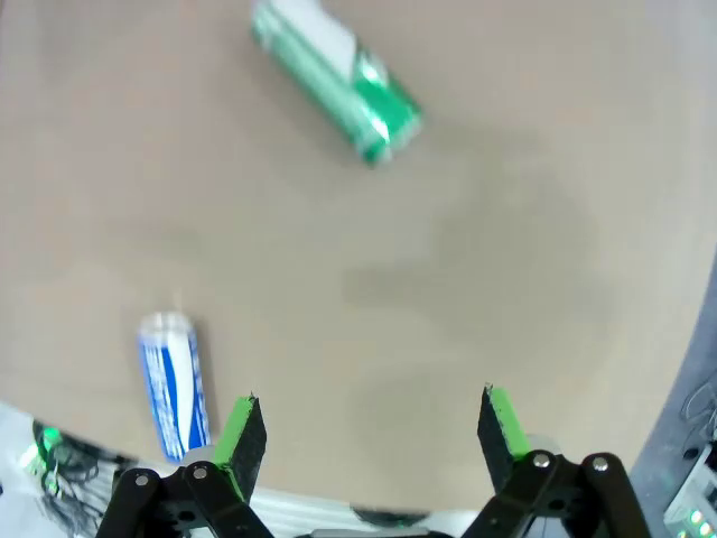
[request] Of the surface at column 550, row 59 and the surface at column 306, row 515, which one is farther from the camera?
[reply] The surface at column 306, row 515.
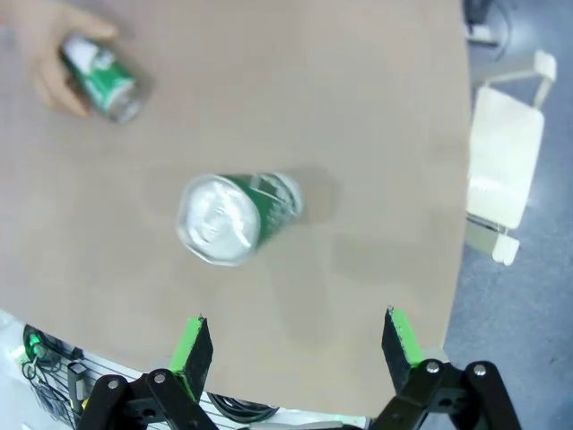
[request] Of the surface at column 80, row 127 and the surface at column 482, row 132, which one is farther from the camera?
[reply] The surface at column 482, row 132.
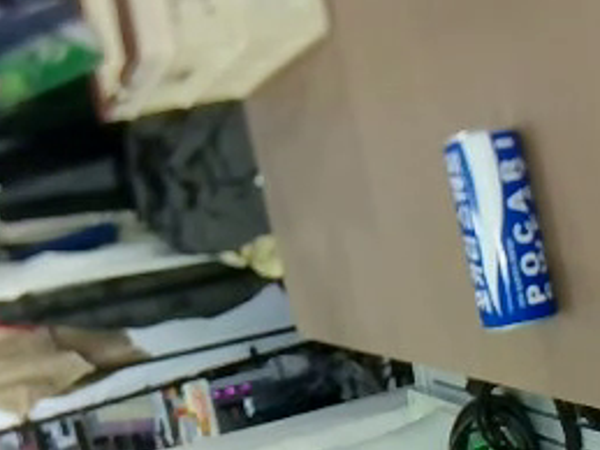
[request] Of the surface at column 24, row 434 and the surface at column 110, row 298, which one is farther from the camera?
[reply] The surface at column 24, row 434.
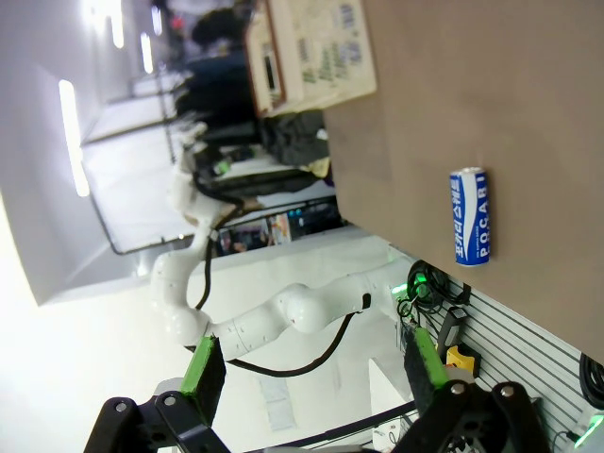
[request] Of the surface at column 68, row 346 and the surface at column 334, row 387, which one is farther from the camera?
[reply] The surface at column 334, row 387.
